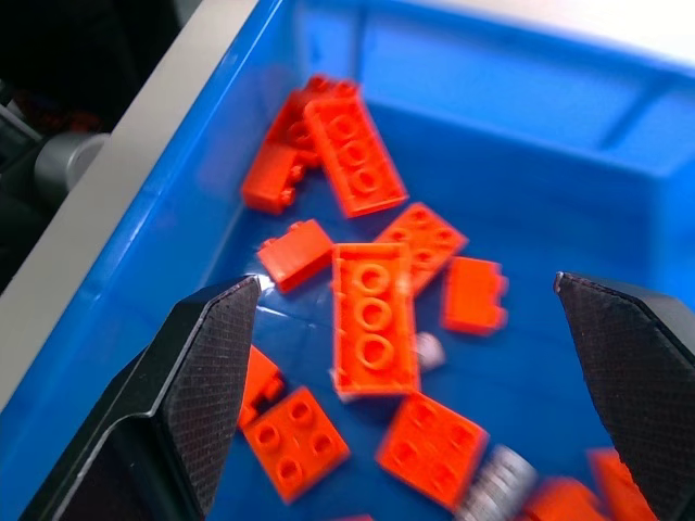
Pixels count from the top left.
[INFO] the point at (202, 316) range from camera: 72 mm
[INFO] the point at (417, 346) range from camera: 177 mm
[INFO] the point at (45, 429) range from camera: 116 mm
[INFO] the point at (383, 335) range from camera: 169 mm
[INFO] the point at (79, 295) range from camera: 125 mm
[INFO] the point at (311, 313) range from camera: 188 mm
